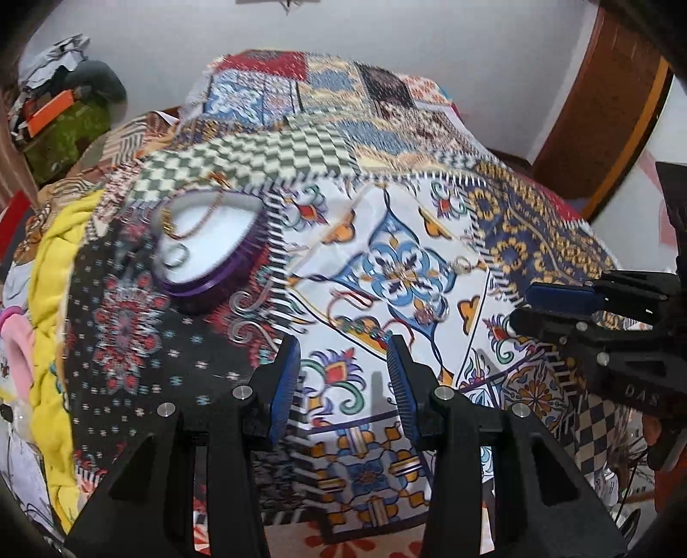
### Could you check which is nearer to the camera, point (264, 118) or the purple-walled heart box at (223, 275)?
The purple-walled heart box at (223, 275) is closer to the camera.

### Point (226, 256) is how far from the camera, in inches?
6.2 in.

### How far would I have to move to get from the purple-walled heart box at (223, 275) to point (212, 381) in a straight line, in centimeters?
6.8 cm or so.

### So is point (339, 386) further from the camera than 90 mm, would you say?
Yes

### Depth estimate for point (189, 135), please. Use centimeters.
About 35.5 cm from the camera.

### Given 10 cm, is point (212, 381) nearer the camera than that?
No

